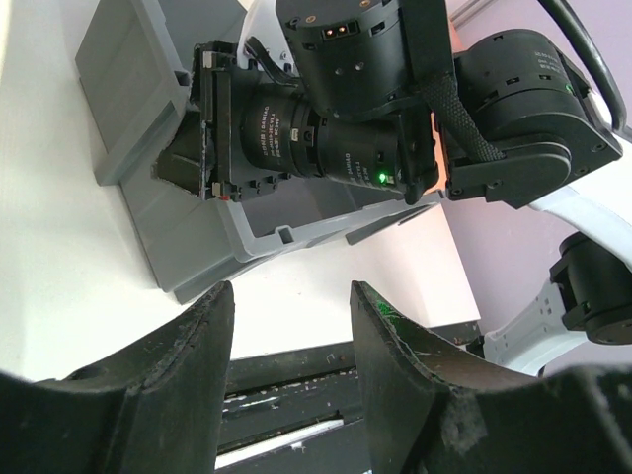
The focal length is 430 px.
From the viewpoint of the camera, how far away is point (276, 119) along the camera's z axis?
25.2cm

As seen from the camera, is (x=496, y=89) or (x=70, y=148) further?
(x=70, y=148)

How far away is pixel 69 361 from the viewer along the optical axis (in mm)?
339

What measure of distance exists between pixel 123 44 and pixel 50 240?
0.603 feet

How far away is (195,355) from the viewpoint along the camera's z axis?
0.09 metres

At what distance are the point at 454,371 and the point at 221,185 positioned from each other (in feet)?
0.74

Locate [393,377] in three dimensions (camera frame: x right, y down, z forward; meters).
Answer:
(0.014, 0.026, 0.080)

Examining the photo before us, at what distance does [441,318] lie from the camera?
0.80 meters

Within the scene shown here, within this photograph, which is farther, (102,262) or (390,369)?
(102,262)

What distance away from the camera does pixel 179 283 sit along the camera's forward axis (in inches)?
15.52

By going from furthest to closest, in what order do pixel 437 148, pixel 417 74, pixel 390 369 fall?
pixel 437 148
pixel 417 74
pixel 390 369

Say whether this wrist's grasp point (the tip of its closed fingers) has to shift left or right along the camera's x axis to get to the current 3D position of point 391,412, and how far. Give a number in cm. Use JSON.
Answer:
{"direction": "right", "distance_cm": 2.3}

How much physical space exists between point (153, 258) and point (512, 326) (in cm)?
41.9

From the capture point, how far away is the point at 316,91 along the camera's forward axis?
19.8 cm

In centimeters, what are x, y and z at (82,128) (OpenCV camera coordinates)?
(-24.1, -11.1, 42.4)

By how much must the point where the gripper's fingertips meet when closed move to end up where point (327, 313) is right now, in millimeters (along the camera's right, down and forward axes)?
(24, 87, 434)

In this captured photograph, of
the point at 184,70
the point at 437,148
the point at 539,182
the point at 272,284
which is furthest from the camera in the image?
the point at 272,284

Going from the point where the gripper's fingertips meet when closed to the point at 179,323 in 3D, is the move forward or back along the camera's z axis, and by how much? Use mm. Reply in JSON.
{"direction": "back", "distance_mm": 47}

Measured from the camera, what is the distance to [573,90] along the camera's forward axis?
0.22 metres

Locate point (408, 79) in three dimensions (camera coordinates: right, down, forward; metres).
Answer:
(0.042, -0.072, 0.197)

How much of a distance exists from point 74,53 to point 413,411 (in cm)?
52.5

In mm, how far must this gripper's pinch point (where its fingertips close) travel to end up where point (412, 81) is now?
116

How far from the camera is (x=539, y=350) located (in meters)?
0.48

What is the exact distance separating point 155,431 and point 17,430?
2.8 cm

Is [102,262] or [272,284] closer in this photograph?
[102,262]

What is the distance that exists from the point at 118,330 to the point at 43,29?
12.97 inches

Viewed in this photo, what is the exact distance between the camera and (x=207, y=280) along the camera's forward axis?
1.231ft
